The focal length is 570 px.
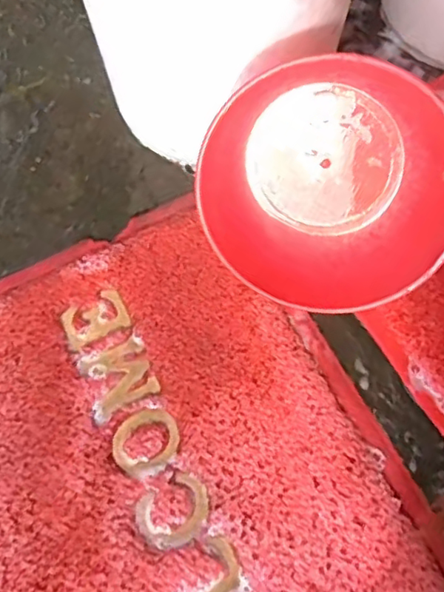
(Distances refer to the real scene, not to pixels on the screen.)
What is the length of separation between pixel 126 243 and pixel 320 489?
302 millimetres

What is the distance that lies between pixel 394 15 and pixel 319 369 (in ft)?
1.636

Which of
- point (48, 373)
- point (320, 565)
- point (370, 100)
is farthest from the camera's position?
point (48, 373)

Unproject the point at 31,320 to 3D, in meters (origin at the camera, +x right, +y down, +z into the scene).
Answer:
(-0.182, 0.018, 0.593)

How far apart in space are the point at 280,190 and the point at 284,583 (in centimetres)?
31.8

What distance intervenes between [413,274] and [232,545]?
0.899 feet

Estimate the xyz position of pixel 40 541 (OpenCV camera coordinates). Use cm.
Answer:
(-14.2, 19.0, 52.6)

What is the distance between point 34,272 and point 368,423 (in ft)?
1.188

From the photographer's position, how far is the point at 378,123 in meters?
0.452

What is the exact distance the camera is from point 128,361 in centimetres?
58.5

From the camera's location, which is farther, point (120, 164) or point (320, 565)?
point (120, 164)

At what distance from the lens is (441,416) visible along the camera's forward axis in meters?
0.559

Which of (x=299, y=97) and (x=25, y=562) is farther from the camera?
(x=25, y=562)

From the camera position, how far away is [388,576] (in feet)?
1.672

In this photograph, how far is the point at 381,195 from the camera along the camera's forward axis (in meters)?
0.483

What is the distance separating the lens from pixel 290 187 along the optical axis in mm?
489

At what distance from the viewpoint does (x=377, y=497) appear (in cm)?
53.2

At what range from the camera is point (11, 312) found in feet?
1.955

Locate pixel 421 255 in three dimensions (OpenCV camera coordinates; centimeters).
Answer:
(15.0, -3.2, 41.8)

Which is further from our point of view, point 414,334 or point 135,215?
point 135,215

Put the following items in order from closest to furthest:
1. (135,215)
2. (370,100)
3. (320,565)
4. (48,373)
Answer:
(370,100), (320,565), (48,373), (135,215)

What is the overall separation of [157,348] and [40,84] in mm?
389

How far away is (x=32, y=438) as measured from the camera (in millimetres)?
553
